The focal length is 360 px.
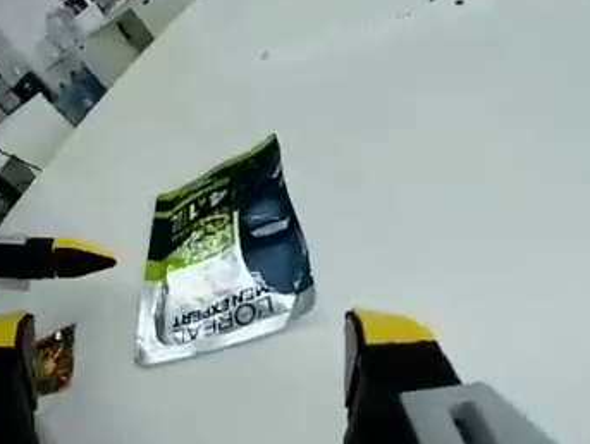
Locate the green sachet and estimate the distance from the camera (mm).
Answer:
(222,252), 223 mm

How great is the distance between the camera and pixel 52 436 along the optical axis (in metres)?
0.174

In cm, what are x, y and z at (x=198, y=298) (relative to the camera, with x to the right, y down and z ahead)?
(-5.5, 4.7, 21.0)

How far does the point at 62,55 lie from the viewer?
2.816m

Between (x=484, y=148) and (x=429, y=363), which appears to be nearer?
(x=429, y=363)

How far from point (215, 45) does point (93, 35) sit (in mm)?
3052

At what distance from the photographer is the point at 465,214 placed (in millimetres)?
165

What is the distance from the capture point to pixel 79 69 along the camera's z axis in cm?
292.4

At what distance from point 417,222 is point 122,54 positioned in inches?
139.39

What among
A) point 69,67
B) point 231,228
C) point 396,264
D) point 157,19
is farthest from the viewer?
point 69,67

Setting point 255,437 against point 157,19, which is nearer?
point 255,437

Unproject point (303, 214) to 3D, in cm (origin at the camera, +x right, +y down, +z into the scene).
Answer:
(0.5, -0.4, 21.5)

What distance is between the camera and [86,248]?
212 mm

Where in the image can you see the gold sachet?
(54, 358)

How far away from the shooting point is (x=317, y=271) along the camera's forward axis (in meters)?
0.187

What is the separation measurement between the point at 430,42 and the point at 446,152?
11.9 cm

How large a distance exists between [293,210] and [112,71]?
345.6 cm

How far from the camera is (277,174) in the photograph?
244 millimetres

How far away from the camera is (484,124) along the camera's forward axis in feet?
0.611
